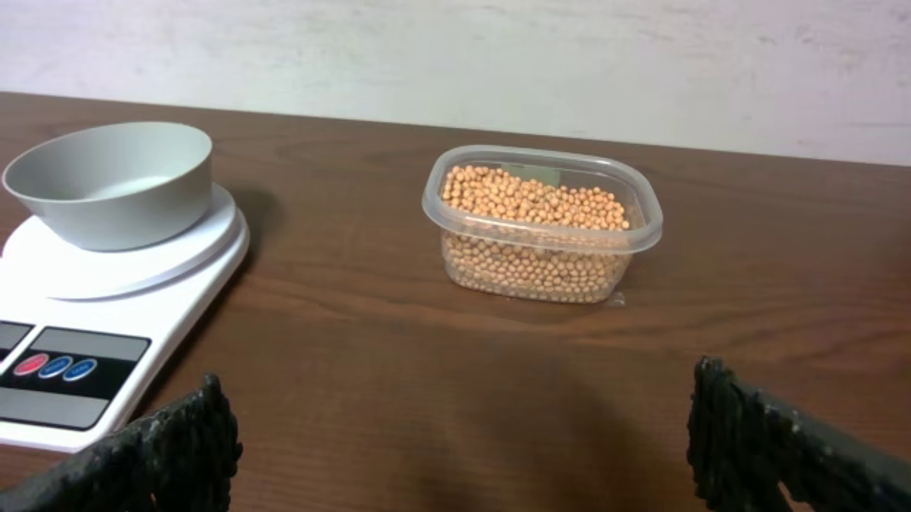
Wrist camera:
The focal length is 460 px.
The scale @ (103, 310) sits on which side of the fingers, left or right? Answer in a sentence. The lateral correction needed for the scale is to the left.
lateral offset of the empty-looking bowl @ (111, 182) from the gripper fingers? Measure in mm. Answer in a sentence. The lateral move that lines the hand up with the empty-looking bowl is 263 millimetres left.
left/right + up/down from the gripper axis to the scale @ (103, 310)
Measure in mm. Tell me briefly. Shift 214 millimetres left and 77 millimetres down.
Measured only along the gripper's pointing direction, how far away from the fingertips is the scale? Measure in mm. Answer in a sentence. The along-axis distance from the fingertips to the scale works out to 167 millimetres.
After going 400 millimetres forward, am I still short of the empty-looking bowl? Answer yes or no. no
